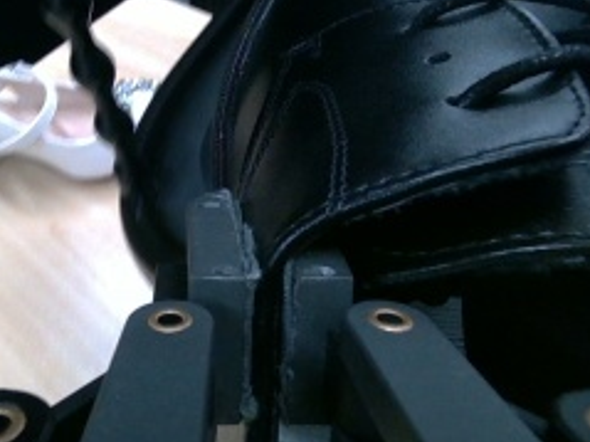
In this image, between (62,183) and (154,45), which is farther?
(154,45)

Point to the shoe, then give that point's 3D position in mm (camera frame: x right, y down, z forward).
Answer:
(445, 122), at (25, -17, 95)

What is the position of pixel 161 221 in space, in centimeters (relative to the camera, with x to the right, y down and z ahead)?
(-5.6, 0.0, 22.1)

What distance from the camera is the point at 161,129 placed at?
0.752ft

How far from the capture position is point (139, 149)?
21.9cm

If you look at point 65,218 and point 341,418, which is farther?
point 65,218

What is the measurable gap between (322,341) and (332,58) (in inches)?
2.74

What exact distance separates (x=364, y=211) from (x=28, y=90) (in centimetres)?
34.9

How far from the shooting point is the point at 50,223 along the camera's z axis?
1.166 feet

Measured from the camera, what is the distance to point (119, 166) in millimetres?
215

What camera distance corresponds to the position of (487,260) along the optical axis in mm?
93

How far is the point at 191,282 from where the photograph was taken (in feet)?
0.27

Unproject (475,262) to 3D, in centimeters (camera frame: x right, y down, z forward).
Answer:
(2.9, 0.7, 9.4)

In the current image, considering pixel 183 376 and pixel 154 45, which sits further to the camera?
pixel 154 45

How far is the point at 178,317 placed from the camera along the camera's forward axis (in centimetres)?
7.5

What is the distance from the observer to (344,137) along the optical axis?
9.9cm
